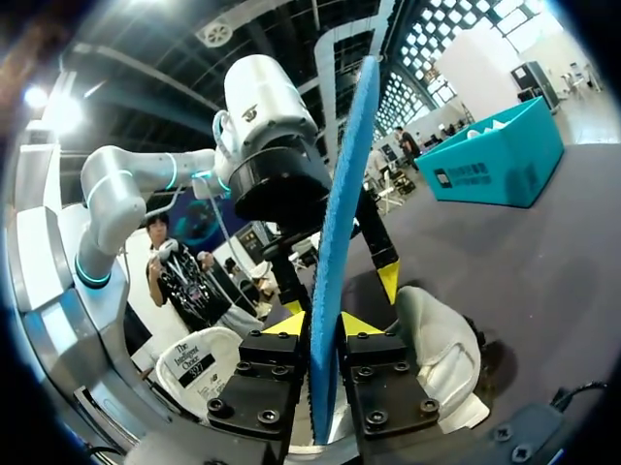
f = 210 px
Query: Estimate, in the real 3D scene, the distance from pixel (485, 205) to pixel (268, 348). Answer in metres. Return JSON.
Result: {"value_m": 0.46}
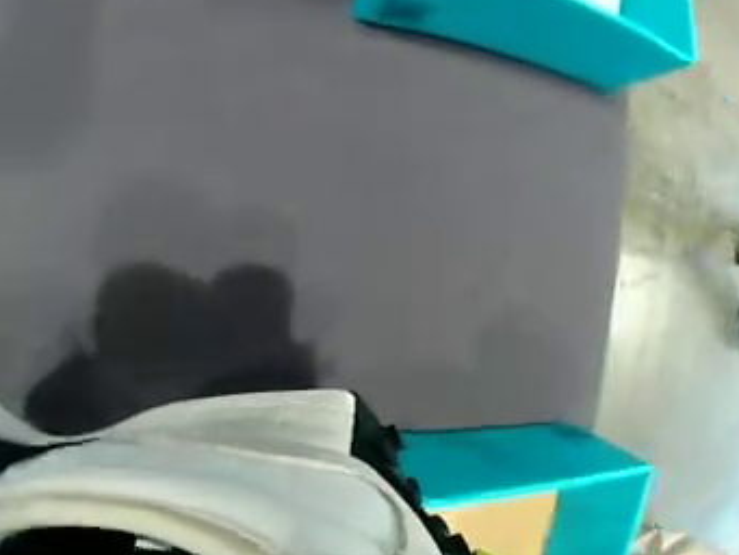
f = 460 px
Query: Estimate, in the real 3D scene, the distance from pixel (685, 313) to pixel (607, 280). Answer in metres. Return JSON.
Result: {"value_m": 1.48}
